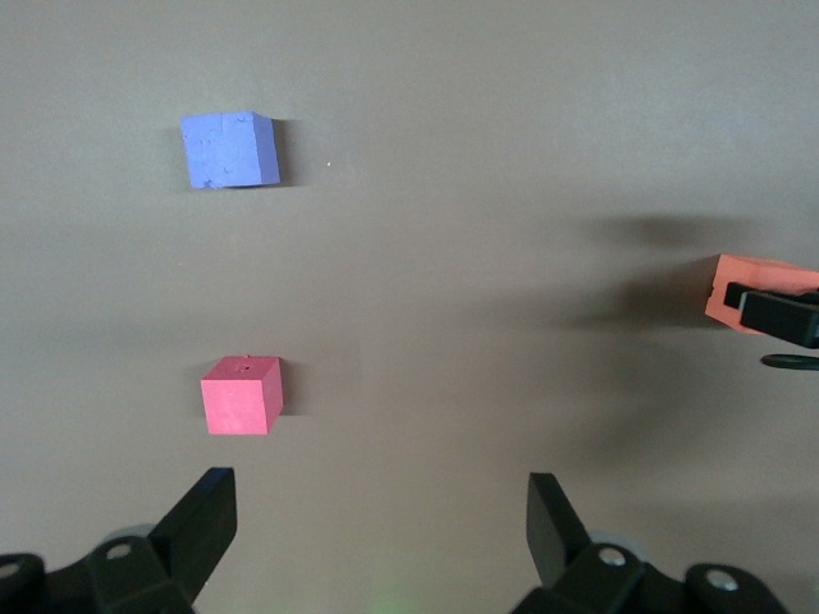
### In this image, is the pinkish-red cube near <243, 397> narrower than 4.2 cm?
no

### Is the purple cube near <228, 146> small enough across to fit a 5 cm opening?
no

### Guess how far the orange block near <772, 275> is from the lens.
around 43.5 cm

